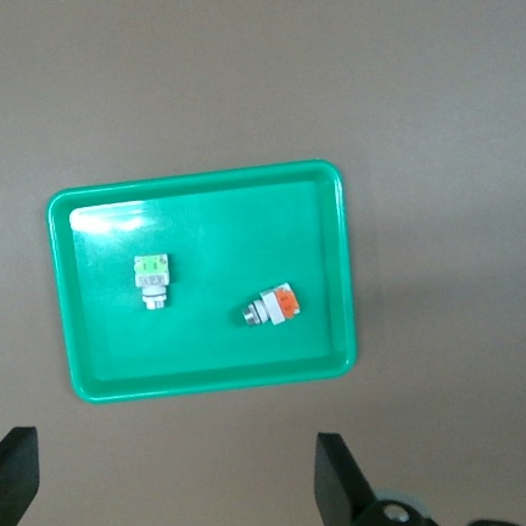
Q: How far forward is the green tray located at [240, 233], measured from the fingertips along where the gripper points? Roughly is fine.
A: Projected onto the approach axis, the distance from the fingertips to the green tray located at [240, 233] comes to 0.41 m.
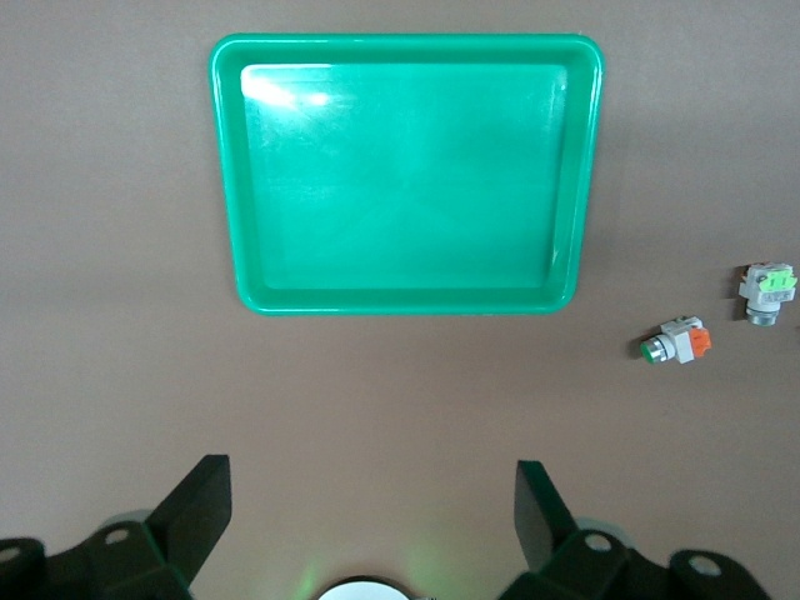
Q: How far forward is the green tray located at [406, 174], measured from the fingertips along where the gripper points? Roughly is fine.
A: Projected onto the approach axis, the distance from the fingertips to the green tray located at [406, 174] comes to 0.31 m.
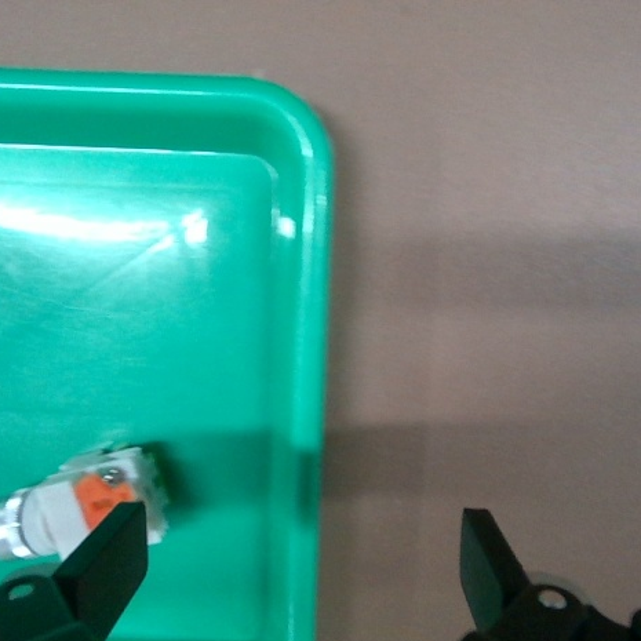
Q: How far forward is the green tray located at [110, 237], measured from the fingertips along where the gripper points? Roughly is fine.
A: Projected onto the approach axis, the distance from the fingertips to the green tray located at [110, 237] comes to 0.05 m.
